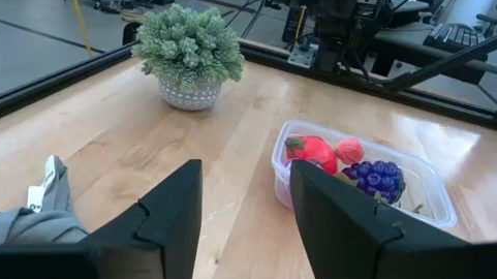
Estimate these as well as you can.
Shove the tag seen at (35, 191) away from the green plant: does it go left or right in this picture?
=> left
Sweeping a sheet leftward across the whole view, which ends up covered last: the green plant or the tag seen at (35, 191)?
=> the tag
